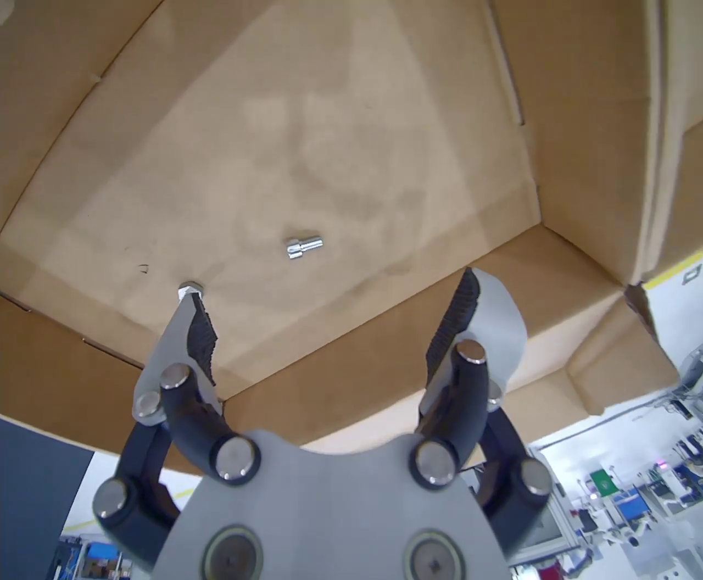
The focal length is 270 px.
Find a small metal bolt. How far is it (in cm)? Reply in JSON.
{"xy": [304, 246], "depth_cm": 15.9}
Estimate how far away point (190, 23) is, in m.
0.094
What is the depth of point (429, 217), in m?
0.162
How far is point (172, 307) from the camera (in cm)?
18.0
